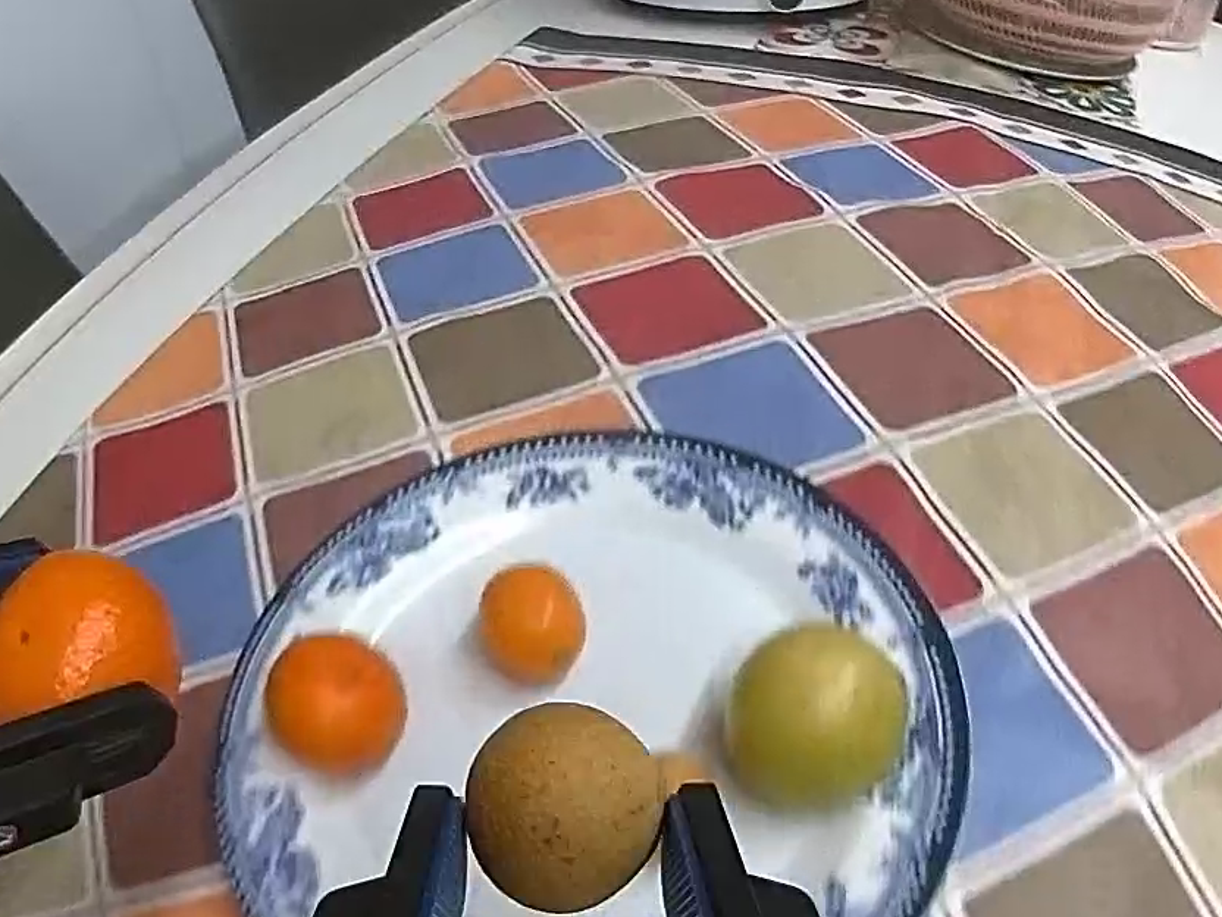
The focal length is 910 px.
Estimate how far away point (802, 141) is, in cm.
47.3
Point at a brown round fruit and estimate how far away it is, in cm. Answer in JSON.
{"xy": [566, 807], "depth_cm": 11.2}
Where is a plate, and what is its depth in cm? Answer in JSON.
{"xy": [845, 572], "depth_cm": 27.1}
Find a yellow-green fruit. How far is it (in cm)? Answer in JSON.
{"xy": [818, 714], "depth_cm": 21.2}
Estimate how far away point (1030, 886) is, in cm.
21.4
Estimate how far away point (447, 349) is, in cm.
38.0
